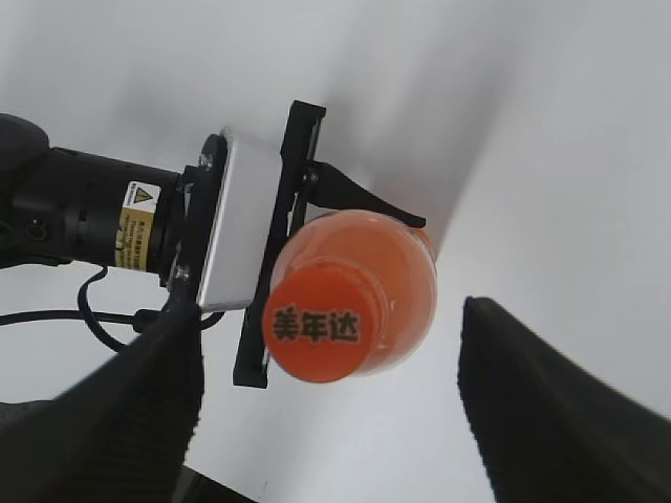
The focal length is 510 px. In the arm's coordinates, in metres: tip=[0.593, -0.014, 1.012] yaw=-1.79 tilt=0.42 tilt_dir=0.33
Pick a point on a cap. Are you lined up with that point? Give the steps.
Cap: at (317, 323)
Where the gripper would land: (337, 333)
Offset right in the picture ≈ -0.005 m
Offset up in the picture ≈ 0.002 m
Picture right, in the arm's axes = (cos(yaw), sin(yaw)) = (cos(-1.79), sin(-1.79)) = (-0.217, -0.976)
Picture up, in the arm's axes = (-sin(yaw), cos(yaw)) = (0.976, -0.217)
Move = offset right × picture right + offset up × picture up = -0.005 × (-0.217, -0.976) + 0.002 × (0.976, -0.217) = (0.003, 0.004) m
Target = tip + move = (0.593, -0.014) + (0.003, 0.004) = (0.596, -0.010) m
Length of the move = √(0.003² + 0.004²) = 0.005 m
Lined up (within 0.02 m)? 0.005 < 0.02, so yes
